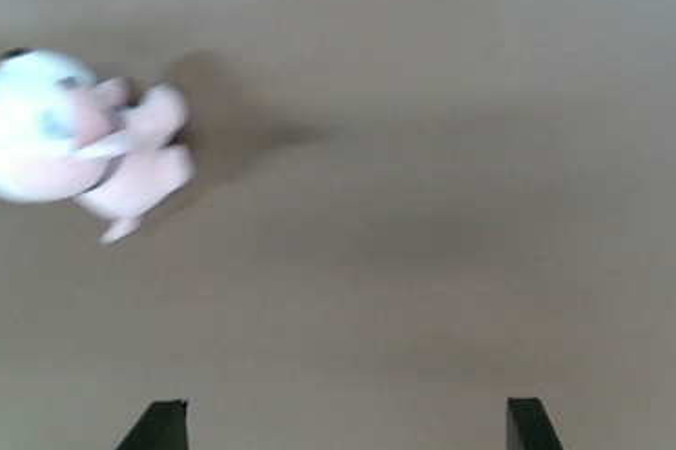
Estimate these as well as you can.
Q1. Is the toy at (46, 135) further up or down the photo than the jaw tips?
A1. up

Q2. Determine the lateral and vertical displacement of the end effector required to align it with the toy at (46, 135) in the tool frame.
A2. 22.9 cm left, then 4.3 cm up

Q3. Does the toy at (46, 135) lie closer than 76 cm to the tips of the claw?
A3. yes

